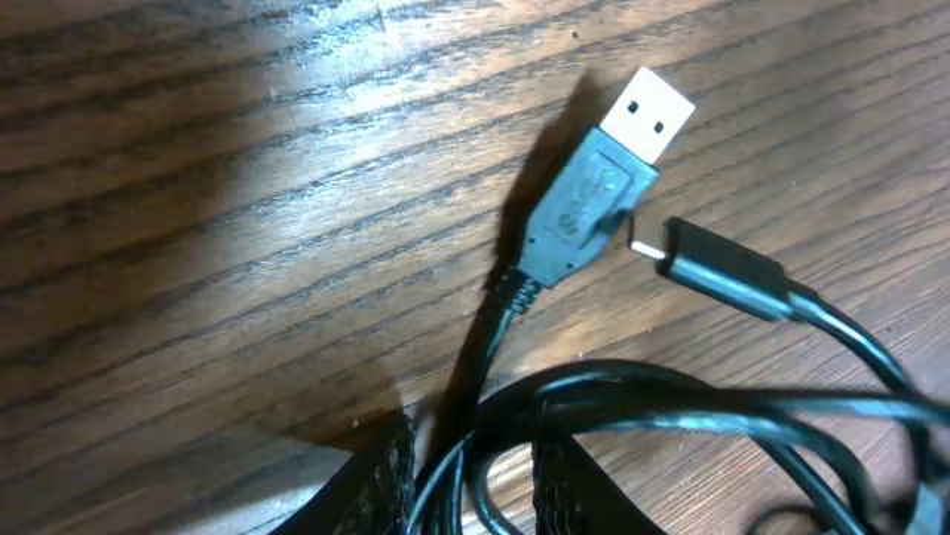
From the camera's view, is it false that the smaller plug at pixel (722, 268) is to the right of the gripper? Answer: no
During a left-to-right gripper sweep in the camera's view, is the smaller plug at pixel (722, 268) reached before or after the gripper's present spot? Answer: after
Sorting the USB plug at pixel (607, 170) and the smaller plug at pixel (722, 268) by pixel row counted from the top, largest first, which ends up first in the list: the smaller plug at pixel (722, 268) or the USB plug at pixel (607, 170)? Answer: the smaller plug
